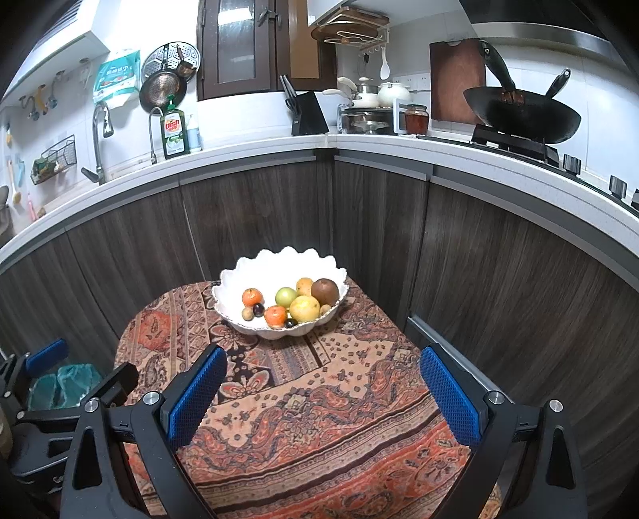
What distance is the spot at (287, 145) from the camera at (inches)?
23.8 in.
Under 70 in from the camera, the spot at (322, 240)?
Yes.
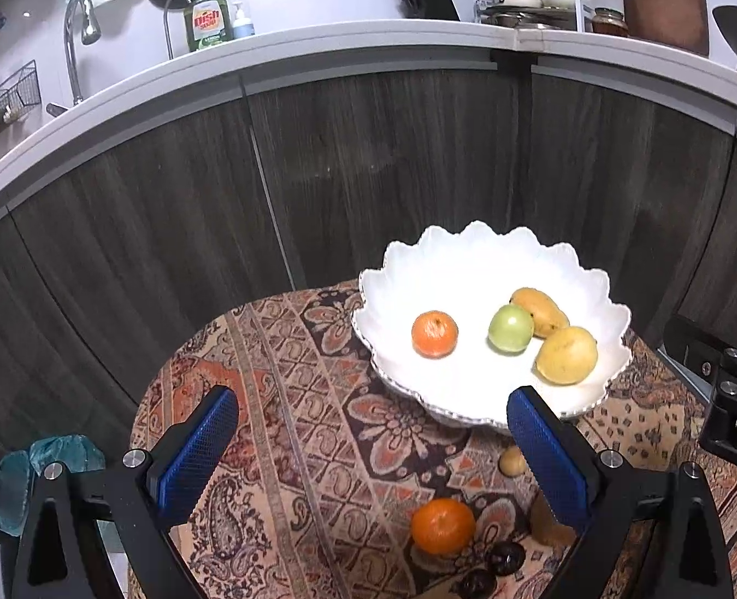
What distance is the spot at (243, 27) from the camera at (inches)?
23.4 in.
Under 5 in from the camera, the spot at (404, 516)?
No.
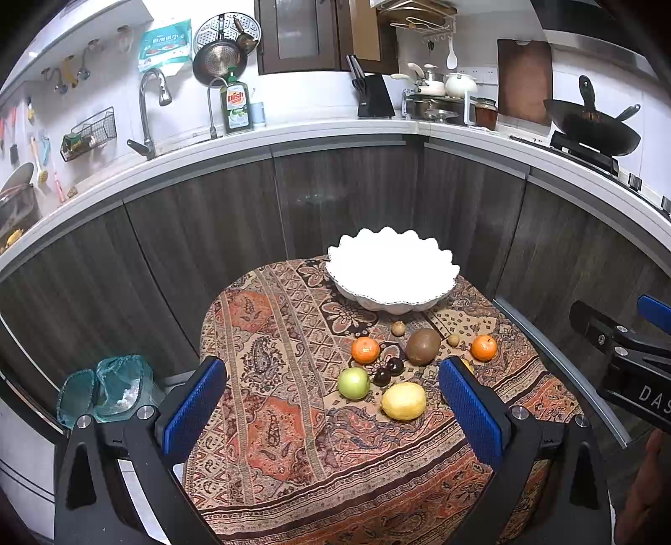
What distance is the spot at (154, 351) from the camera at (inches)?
28.6 in.
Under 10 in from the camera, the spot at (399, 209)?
No.
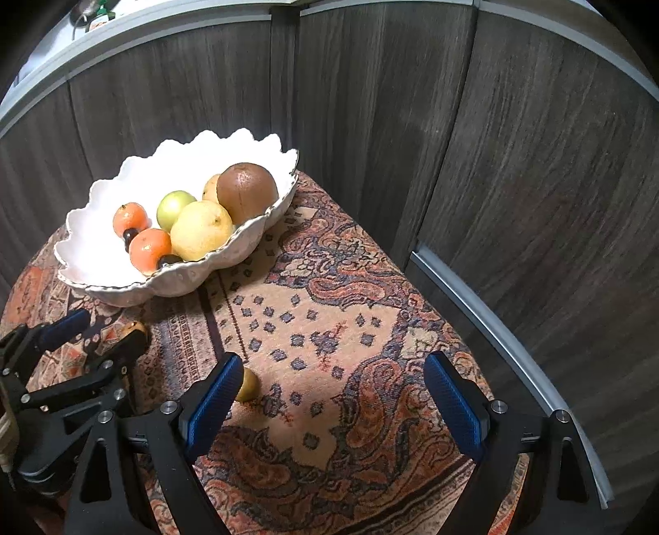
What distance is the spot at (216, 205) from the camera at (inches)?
7.2 in.
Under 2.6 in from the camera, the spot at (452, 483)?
No.
